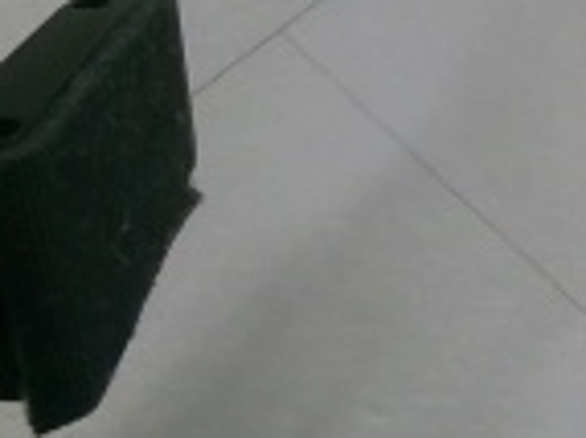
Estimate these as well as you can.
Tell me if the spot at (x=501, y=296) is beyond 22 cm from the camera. No.
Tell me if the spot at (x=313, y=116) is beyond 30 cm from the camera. No.
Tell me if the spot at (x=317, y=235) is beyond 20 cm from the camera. No.
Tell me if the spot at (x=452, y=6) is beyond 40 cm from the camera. No.
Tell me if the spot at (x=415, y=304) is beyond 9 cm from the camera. Yes.
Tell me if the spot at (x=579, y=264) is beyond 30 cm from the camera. No.
